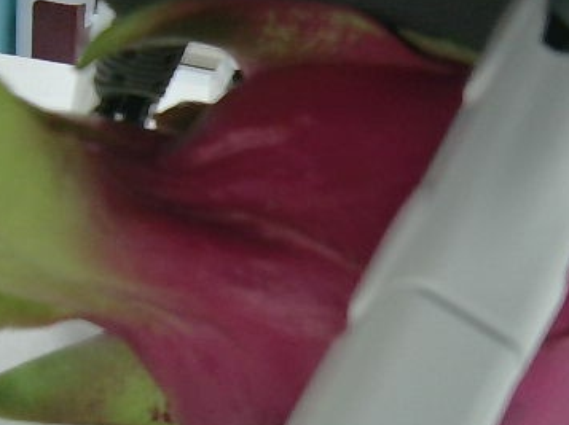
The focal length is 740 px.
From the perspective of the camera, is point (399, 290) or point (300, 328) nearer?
point (399, 290)

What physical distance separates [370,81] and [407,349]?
38 mm

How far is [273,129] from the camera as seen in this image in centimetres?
9.3

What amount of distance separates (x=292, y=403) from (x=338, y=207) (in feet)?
0.09

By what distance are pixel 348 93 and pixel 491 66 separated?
23mm

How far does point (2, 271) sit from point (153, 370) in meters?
0.03

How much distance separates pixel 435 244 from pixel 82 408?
0.12 metres

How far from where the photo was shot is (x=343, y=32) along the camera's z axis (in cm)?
9.0

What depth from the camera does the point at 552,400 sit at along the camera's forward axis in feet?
0.35

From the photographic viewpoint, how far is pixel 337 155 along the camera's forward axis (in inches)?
3.51

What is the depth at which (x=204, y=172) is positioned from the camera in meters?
0.10

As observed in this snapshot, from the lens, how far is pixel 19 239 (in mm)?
94

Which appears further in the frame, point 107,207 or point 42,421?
point 42,421

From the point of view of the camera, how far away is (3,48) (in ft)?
2.27

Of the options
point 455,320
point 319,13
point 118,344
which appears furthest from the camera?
point 118,344

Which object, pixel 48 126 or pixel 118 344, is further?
pixel 118 344

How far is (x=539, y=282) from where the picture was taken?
0.07 m

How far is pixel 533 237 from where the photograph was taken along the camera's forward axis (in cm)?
6.6

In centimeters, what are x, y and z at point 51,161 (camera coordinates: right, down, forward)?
(-2.9, -0.6, 9.4)

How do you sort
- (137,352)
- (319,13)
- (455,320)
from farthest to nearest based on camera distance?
(137,352)
(319,13)
(455,320)

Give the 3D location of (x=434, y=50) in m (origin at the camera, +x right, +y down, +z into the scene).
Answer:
(0.019, -0.020, 0.092)

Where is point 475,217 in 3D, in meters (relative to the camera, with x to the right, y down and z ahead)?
(0.017, 0.000, 0.066)

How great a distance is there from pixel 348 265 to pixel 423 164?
0.01m
